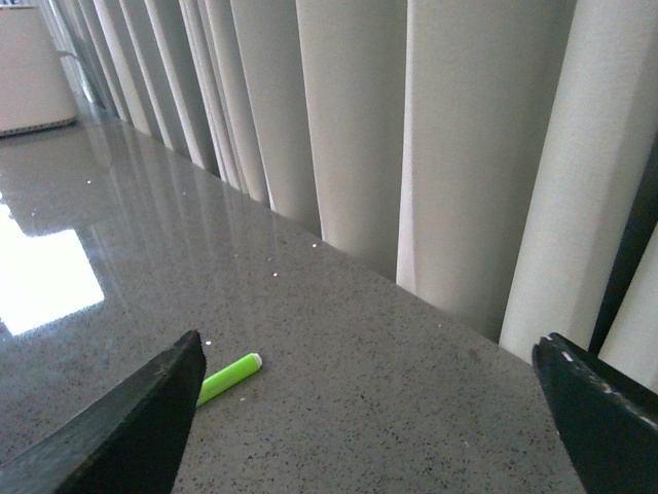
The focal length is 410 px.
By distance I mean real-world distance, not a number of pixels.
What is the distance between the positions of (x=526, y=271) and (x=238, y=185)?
0.536m

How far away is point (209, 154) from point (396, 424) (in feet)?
2.230

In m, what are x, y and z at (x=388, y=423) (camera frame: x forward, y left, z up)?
(0.311, -0.045, -0.131)

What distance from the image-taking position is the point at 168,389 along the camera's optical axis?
0.081 meters

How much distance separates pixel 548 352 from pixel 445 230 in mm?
298

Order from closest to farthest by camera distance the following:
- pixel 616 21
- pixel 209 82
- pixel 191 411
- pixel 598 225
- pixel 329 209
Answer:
pixel 191 411 → pixel 616 21 → pixel 598 225 → pixel 329 209 → pixel 209 82

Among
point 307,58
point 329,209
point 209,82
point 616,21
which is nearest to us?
point 616,21

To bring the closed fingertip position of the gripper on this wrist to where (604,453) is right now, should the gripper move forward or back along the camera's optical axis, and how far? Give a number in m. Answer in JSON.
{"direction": "back", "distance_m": 0.023}

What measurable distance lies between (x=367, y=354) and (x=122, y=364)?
0.751ft

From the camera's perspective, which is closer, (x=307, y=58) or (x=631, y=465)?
(x=631, y=465)

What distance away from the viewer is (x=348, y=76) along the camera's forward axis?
0.411m

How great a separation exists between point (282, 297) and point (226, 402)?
145mm

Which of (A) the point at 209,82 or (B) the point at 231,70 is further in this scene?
(A) the point at 209,82

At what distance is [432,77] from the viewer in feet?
1.022

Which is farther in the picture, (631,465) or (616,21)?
(616,21)

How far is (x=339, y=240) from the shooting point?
531 mm

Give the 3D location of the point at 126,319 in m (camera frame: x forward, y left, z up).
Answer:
(0.441, 0.219, -0.073)

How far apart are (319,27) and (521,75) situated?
0.662 ft

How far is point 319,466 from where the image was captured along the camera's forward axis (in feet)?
0.932

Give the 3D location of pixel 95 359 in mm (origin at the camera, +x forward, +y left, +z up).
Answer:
(390, 225, -103)

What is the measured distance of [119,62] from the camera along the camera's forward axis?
37.75 inches

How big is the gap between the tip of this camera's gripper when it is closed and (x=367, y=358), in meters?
0.282

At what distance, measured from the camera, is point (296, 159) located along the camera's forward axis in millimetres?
559

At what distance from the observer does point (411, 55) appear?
1.020ft

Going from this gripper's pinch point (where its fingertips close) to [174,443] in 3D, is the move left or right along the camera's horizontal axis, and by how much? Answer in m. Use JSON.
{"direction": "left", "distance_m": 0.040}

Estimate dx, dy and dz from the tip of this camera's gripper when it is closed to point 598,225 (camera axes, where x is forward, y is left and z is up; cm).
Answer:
(15.1, -15.9, 3.9)

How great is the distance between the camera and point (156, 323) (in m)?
0.432
